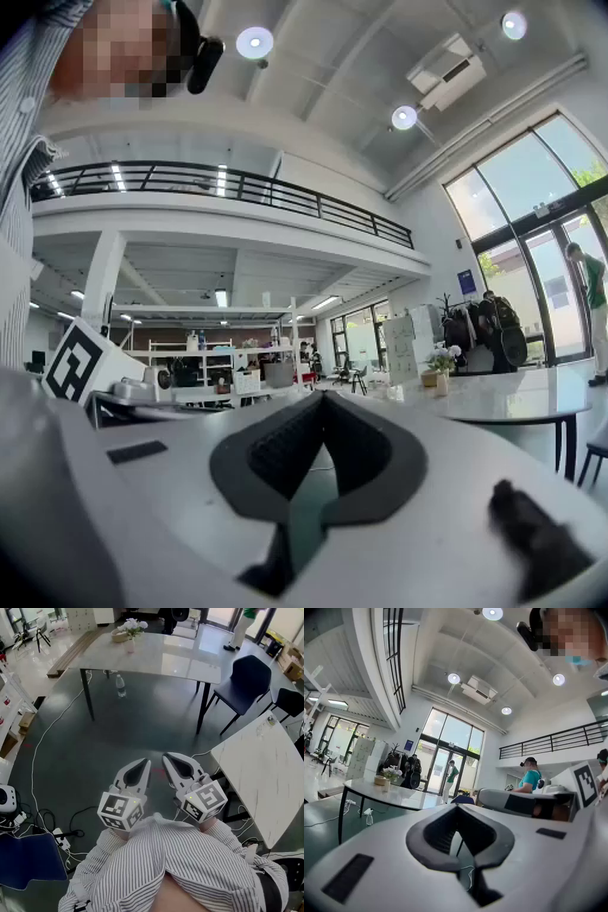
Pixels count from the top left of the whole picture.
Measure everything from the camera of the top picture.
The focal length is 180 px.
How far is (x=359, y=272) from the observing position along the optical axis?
3906 mm

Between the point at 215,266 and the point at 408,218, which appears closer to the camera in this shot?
the point at 215,266

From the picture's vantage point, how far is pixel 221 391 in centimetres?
158.6

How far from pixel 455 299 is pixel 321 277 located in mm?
2978

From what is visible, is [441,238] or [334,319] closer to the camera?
[441,238]

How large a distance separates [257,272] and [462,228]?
446.3cm

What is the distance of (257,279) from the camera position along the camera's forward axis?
3.807m

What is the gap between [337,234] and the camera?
98.06 inches

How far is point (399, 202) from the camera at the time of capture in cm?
429.9

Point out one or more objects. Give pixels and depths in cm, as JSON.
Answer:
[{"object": "flowers", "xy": [447, 356], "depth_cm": 79.0}]

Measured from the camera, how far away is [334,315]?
585.8 cm

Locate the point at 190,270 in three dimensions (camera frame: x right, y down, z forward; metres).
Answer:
(-2.138, -0.626, 3.098)

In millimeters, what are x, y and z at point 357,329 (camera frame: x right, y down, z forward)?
(1787, 857, 5730)

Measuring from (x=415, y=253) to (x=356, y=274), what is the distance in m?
1.412

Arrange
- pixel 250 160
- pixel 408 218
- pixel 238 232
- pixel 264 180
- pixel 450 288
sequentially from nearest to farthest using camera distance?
pixel 238 232
pixel 264 180
pixel 450 288
pixel 250 160
pixel 408 218

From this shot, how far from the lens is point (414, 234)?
3942 mm

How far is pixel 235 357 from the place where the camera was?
6.018m

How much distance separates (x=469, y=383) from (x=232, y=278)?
12.843 feet
